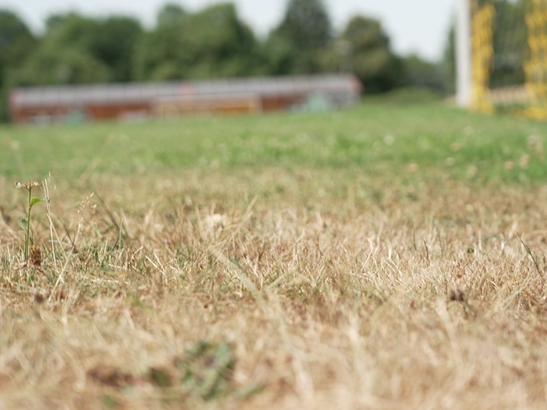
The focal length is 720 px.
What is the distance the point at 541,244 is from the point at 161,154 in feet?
15.9

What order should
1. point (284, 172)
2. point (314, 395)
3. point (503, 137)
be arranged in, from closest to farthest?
point (314, 395), point (284, 172), point (503, 137)

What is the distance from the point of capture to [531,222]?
3.37 metres

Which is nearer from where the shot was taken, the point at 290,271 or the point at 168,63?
the point at 290,271

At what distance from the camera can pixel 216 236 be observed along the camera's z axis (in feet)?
8.72

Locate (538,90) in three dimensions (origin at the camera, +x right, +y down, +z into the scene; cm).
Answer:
(406, -175, 1123)

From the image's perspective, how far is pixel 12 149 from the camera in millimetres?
9707

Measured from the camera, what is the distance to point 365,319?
6.05ft

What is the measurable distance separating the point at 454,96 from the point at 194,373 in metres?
43.6

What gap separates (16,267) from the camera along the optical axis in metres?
2.32

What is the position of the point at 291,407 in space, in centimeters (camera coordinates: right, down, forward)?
(3, 37, 134)

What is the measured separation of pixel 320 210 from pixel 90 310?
1842 millimetres

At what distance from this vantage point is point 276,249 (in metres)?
2.62

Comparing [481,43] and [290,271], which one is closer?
[290,271]

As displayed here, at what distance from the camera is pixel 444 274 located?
92.6 inches

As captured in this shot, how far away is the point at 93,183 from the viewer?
4.93 metres

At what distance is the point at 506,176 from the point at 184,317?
3618 mm

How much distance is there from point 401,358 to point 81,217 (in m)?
1.43

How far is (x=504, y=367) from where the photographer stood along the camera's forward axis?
1555mm

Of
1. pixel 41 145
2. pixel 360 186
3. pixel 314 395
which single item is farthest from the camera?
pixel 41 145

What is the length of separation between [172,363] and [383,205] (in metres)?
2.46

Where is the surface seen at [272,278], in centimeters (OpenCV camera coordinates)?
(0, 23, 224)

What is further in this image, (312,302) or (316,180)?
(316,180)
